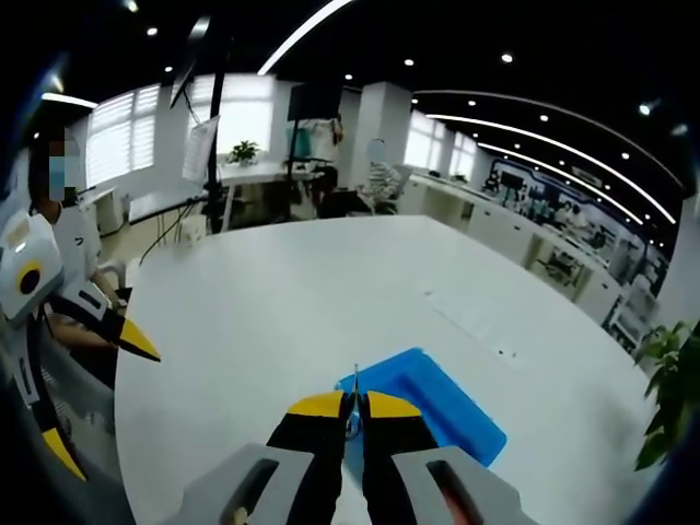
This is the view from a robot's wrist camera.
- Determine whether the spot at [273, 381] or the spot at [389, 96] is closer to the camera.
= spot at [273, 381]
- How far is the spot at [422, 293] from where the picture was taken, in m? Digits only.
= 0.480
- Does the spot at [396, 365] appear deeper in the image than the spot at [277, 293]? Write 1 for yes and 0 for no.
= 0
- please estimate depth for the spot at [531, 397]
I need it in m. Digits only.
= 0.258
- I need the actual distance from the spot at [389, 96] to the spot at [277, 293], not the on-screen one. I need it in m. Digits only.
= 4.157
